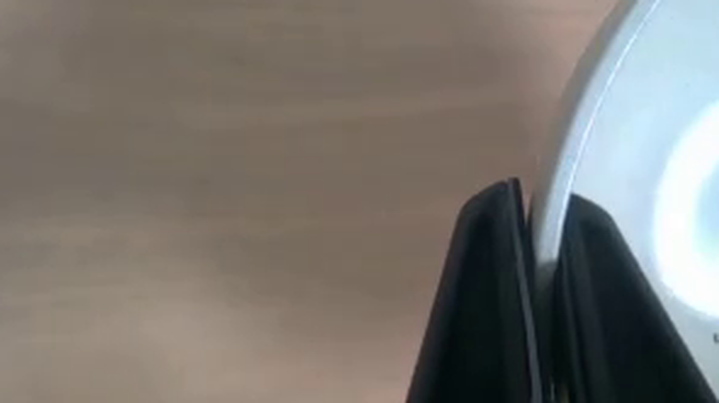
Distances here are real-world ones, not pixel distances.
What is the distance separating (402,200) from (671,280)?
8.4 centimetres

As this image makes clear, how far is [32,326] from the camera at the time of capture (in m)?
0.20

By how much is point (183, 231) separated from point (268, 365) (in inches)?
1.57

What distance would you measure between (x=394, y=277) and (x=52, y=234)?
0.276ft

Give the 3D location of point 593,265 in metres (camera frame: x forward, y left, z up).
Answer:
(0.095, -0.029, -0.008)

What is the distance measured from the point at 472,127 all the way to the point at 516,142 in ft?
0.05

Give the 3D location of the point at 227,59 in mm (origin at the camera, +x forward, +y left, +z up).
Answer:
(228, 35, 38)

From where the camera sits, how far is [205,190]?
0.21 m

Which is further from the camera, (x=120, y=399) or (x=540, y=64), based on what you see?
(x=540, y=64)

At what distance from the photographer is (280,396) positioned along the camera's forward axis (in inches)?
7.87

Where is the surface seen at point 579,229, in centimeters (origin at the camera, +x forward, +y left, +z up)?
(10.1, -2.9, -0.4)

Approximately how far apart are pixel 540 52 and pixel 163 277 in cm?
13.3

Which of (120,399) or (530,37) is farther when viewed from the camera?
(530,37)

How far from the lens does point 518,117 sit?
24.2 centimetres

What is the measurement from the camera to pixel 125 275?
7.98 inches

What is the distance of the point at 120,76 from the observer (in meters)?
0.22

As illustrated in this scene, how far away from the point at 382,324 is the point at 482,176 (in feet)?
0.18

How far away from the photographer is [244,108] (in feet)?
0.74

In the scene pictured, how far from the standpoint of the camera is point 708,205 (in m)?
0.16

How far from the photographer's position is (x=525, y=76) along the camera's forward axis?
247 mm
